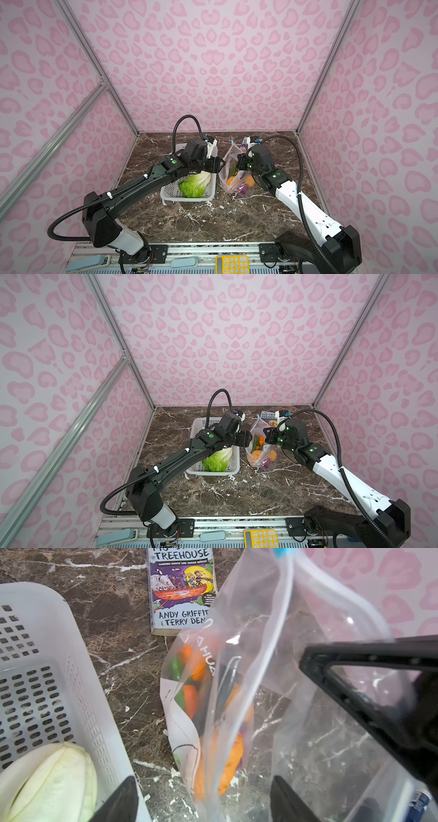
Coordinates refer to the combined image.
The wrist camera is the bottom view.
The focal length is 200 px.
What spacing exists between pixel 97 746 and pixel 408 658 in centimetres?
24.8

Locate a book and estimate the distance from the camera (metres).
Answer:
(180, 582), 0.368 metres

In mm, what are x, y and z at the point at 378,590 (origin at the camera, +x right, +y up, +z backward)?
(374, 211, -503)

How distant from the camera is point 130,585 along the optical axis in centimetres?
35.0

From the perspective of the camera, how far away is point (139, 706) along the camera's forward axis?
31.0cm

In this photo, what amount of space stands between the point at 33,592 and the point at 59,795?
18.8 centimetres

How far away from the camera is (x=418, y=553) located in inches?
17.04

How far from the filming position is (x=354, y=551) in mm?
503

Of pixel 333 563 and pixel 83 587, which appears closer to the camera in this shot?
pixel 83 587

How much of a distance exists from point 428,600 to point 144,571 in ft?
1.909

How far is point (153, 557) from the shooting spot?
14.21 inches

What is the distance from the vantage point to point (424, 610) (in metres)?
0.462

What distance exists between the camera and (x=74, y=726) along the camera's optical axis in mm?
262

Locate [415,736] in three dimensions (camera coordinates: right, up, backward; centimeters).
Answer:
(9.8, -2.3, -11.3)

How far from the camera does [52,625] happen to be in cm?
20.3

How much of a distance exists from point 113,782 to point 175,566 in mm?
348

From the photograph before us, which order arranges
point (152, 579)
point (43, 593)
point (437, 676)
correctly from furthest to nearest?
point (152, 579), point (43, 593), point (437, 676)

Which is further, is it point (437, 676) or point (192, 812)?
point (192, 812)
